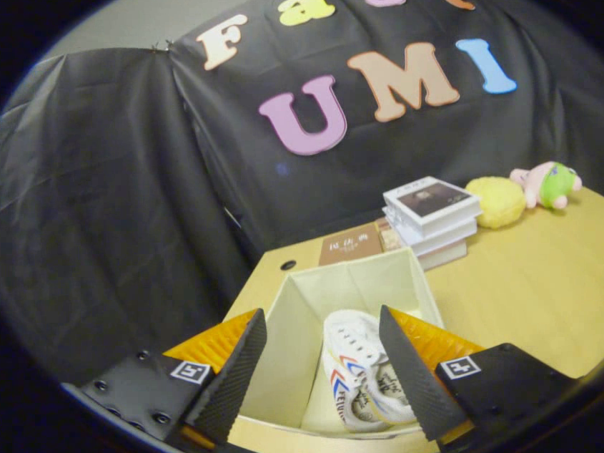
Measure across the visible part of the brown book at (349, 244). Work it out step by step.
True span ~ 16.3 cm
Opposite edges: (321, 253), (377, 237)
Span in pixels = sqrt((377 - 321)**2 + (253 - 237)**2) = 58 px
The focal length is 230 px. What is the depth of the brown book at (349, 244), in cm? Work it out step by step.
Depth = focal length * true span / span in pixels = 230 * 16.3 / 58 = 64.6 cm
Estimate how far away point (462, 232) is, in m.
0.436
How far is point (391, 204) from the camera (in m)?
0.643
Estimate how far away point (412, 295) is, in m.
0.327
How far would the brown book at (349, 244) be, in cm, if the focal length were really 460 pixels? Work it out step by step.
Depth = focal length * true span / span in pixels = 460 * 16.3 / 58 = 129.3 cm
